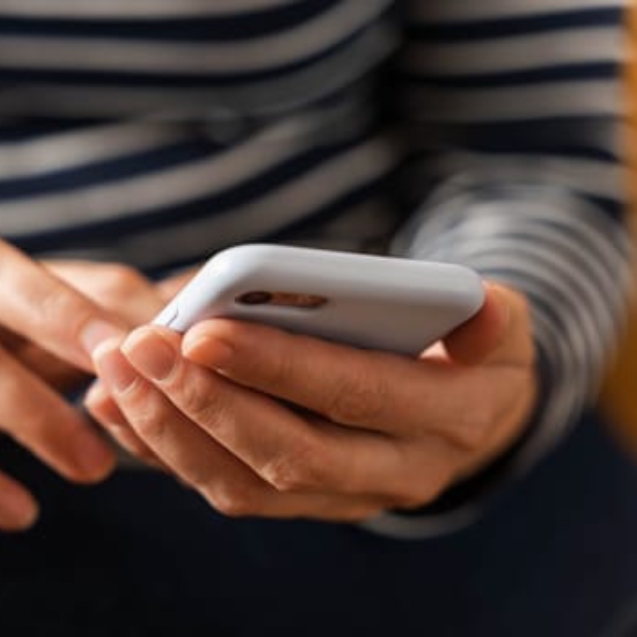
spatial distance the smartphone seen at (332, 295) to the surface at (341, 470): 99 mm
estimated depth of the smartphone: 597 mm
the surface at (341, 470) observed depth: 674 mm
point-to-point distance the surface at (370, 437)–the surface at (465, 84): 264 mm
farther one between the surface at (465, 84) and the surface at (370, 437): The surface at (465, 84)
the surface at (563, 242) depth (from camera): 832 mm
